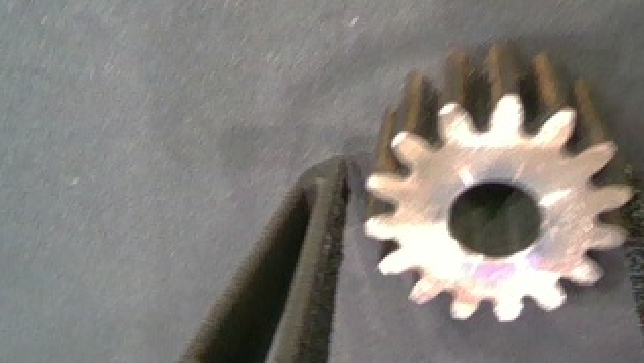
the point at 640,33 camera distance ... 0.107 meters
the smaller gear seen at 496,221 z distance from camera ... 0.110 meters
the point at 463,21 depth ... 0.111 meters
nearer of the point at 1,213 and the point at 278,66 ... the point at 278,66
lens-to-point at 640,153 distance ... 0.118 meters
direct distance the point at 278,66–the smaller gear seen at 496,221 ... 0.048 meters
